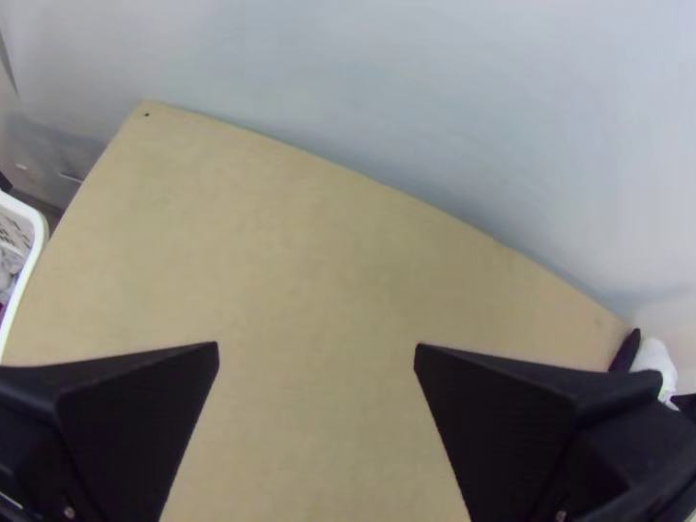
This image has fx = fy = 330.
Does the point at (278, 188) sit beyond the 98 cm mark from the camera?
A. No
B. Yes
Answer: A
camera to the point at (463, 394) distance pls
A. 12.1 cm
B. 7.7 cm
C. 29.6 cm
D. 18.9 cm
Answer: B
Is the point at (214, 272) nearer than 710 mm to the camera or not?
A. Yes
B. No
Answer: A
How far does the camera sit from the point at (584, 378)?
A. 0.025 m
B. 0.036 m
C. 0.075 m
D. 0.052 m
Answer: D
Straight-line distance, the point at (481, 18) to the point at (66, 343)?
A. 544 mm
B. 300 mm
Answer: A
